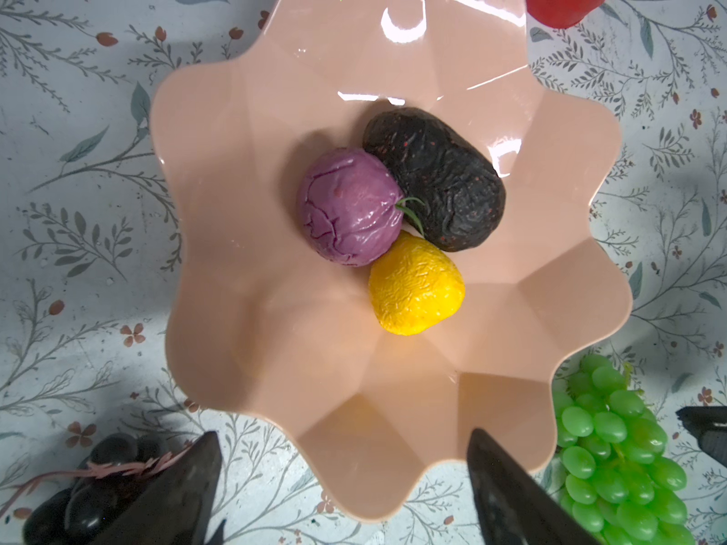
(1) If I draw an arrow from the gripper to the dark bumpy avocado, does it point left or right?
1: left
2: right
Solution: 2
(2) Suppose the image is rotated 180 degrees. Which of the purple fruit @ x=349, y=194 or the yellow lemon would end up nearer the top edge?
1: the purple fruit
2: the yellow lemon
Solution: 2
